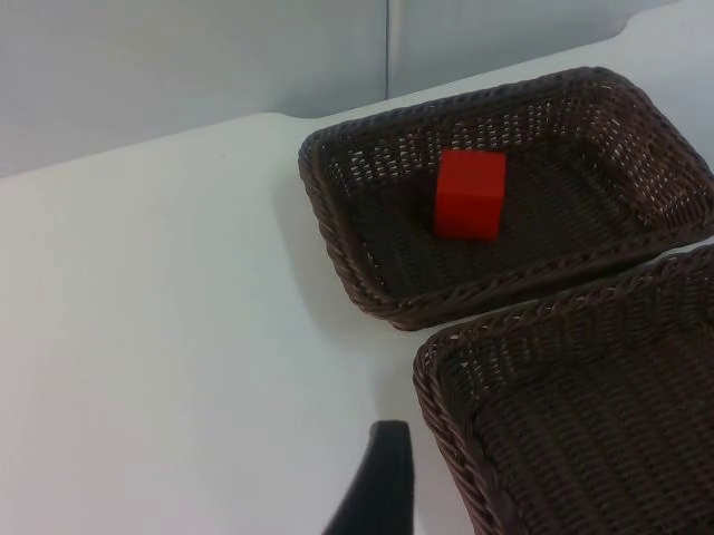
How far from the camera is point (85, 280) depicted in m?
0.554

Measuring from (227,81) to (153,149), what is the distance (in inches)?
3.69

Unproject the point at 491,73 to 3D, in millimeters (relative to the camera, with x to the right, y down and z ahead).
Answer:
(133, -211, 703)

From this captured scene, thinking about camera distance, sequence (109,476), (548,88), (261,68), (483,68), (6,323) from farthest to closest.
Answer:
(483,68) → (261,68) → (548,88) → (6,323) → (109,476)

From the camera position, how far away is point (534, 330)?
45.8cm

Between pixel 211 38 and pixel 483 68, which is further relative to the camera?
pixel 483 68

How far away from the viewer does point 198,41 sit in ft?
1.940

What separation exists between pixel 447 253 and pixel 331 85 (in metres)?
0.241

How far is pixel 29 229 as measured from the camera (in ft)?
1.927

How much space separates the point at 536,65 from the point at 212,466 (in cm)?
51.0

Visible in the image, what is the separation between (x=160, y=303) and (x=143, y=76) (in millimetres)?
206

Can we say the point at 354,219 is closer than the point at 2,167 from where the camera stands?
Yes

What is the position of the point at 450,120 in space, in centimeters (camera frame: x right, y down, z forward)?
(7.3, -13.2, 56.9)

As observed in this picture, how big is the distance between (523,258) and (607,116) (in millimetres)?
156

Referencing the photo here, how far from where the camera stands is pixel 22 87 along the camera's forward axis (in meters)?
0.565

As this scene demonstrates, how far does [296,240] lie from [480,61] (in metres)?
0.311

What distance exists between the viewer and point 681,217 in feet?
1.730

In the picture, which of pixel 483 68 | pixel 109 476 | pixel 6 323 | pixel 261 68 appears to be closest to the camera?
pixel 109 476

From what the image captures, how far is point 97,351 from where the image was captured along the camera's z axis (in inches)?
20.26

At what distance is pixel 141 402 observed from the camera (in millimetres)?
489

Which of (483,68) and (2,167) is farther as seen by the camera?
(483,68)

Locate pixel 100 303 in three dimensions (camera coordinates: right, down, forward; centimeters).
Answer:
(-20.5, 1.9, 54.1)

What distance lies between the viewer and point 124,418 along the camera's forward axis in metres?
0.482
